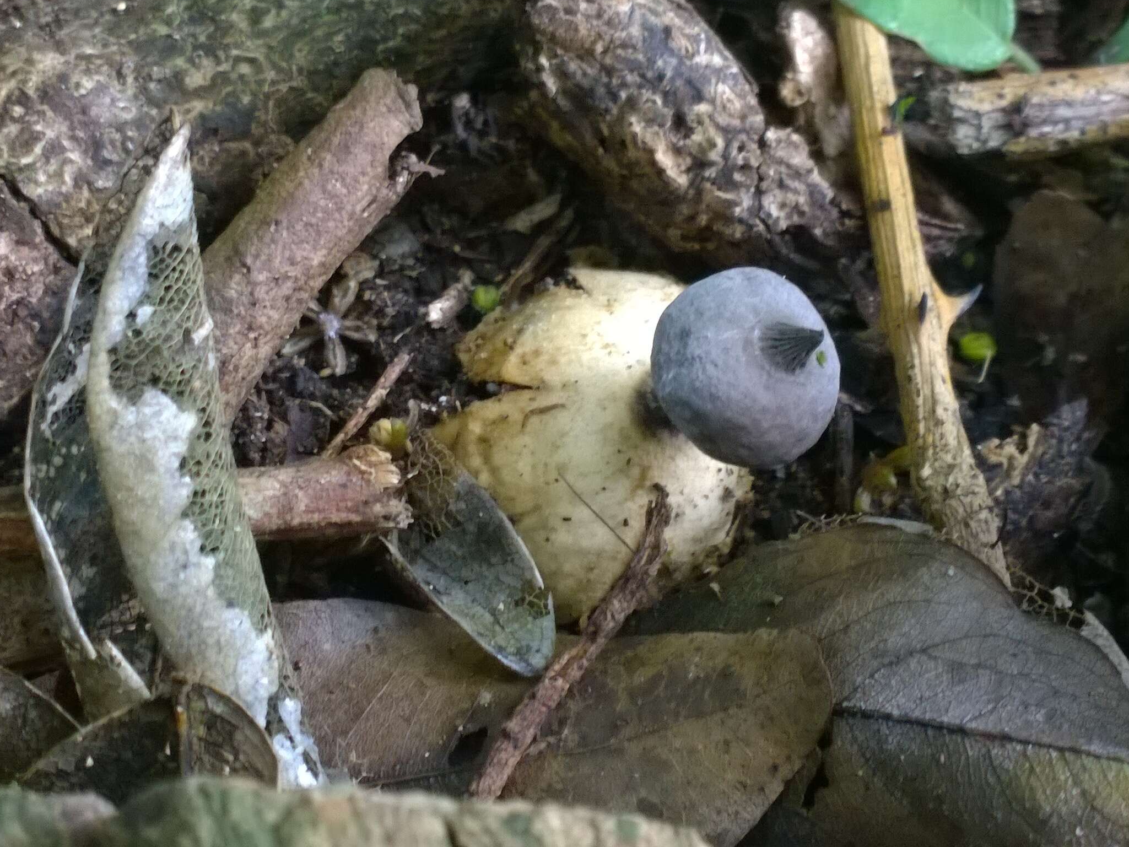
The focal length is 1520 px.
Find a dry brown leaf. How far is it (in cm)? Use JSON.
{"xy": [593, 742], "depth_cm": 13.2}
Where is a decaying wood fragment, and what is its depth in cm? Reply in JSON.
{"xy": [913, 303], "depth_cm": 15.8}
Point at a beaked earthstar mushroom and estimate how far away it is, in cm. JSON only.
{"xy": [745, 368], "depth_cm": 13.6}
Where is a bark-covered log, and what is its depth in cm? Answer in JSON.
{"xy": [660, 102], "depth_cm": 15.4}
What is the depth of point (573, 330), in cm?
15.4
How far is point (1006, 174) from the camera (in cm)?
17.1
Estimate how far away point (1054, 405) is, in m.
0.17
